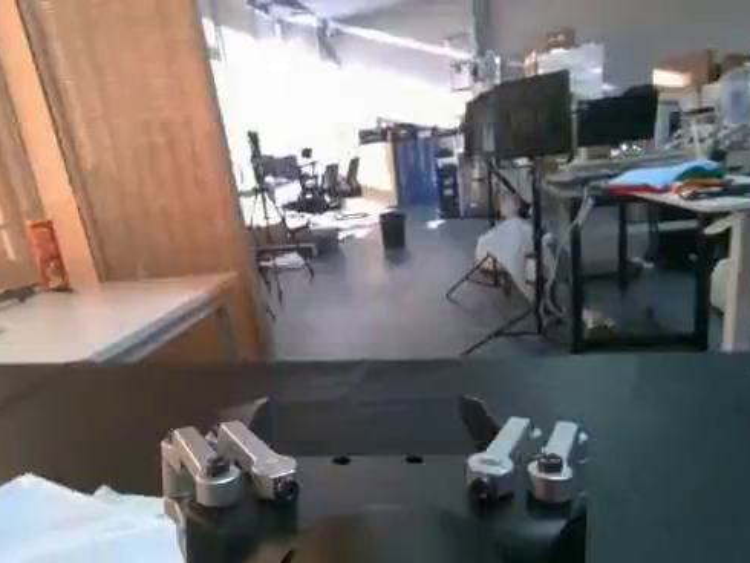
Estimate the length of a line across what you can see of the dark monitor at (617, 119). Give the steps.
Actual size: about 34.4 cm
Endpoints: (614, 98), (621, 142)
Size in the image = sqrt((621 - 614)^2 + (142 - 98)^2) = 45 px
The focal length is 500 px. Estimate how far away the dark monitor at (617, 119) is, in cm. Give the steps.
Distance = focal length * actual size / size in the image = 500 * 34.4 / 45 = 382.2 cm
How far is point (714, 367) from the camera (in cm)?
51.4
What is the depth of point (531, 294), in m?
3.153
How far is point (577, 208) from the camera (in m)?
2.150
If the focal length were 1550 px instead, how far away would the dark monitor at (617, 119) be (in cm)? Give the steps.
Distance = focal length * actual size / size in the image = 1550 * 34.4 / 45 = 1184.9 cm
